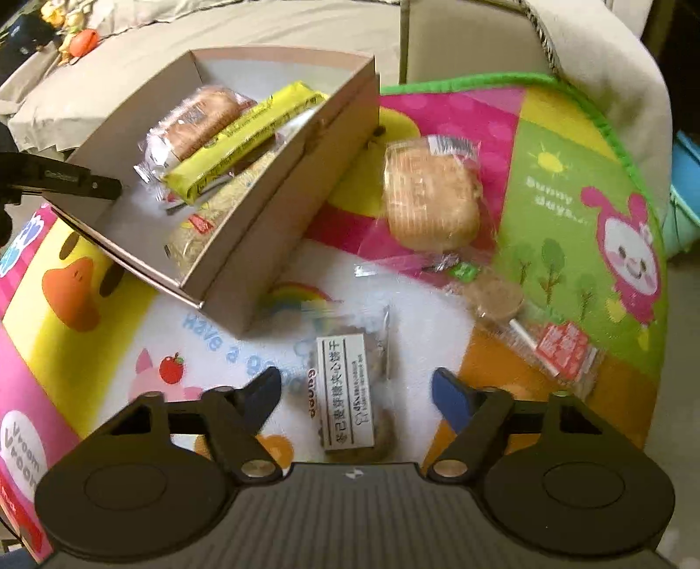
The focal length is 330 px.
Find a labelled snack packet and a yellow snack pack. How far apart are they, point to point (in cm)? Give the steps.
Labelled snack packet: at (351, 398), depth ≈ 15.9 cm
Yellow snack pack: at (249, 131), depth ≈ 19.9 cm
Gap in the image plane ≈ 18.4 cm
Depth gap = 19.9 − 15.9 = 4.0 cm
Total distance = √(gap in the image plane² + depth gap²) = √(18.4² + 4.0²) = 18.8 cm
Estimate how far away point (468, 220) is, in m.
0.176
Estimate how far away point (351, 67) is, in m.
0.215
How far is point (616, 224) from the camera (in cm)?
20.6
